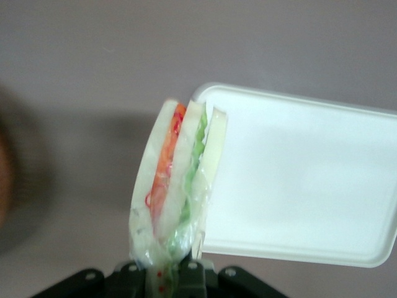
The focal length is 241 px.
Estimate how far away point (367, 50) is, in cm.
36.4
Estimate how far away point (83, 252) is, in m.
0.387
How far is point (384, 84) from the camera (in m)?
0.374
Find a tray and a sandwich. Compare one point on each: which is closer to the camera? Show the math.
Tray: pixel (310, 185), depth ≈ 39.6 cm
Sandwich: pixel (177, 185), depth ≈ 13.6 cm
Depths: 13.6 < 39.6
Closer: sandwich
